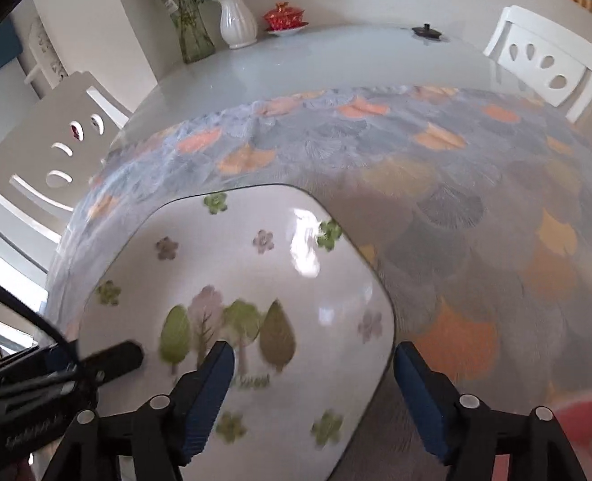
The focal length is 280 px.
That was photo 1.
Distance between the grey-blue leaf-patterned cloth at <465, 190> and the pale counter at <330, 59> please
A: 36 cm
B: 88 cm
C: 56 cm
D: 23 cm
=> A
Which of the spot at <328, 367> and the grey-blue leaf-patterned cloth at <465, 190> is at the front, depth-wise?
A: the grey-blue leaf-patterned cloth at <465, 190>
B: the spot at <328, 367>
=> B
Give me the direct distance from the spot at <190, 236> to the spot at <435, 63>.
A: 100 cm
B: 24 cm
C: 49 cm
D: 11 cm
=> C
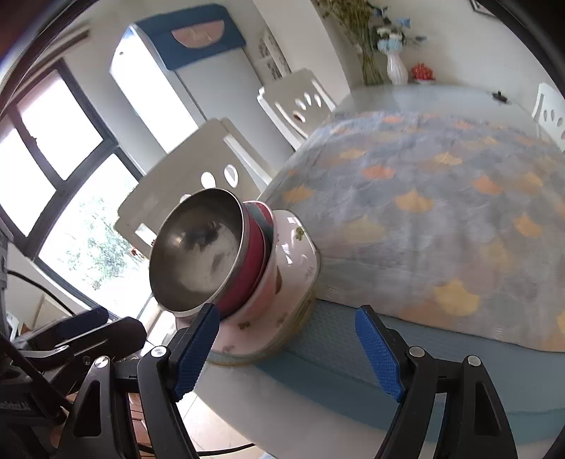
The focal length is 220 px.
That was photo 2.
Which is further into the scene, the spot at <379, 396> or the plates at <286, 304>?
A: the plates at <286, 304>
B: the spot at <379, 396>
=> A
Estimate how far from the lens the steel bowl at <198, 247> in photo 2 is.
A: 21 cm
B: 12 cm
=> A
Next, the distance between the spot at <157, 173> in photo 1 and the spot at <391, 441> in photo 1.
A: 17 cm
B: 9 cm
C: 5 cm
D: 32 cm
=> D
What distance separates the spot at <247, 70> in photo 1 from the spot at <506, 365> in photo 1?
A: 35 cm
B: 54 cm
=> B
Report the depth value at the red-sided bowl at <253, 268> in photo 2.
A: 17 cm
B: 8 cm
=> A
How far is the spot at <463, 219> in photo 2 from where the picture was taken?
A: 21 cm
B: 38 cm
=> A
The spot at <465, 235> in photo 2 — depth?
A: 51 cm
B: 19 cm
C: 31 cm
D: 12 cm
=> B
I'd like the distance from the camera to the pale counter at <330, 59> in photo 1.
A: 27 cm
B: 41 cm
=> B
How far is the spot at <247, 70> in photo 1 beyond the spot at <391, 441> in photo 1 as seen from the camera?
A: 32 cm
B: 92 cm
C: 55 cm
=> A
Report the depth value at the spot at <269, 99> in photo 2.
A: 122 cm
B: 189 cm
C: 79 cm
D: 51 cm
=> D
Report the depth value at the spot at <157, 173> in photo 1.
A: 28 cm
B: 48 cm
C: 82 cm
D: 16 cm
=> A
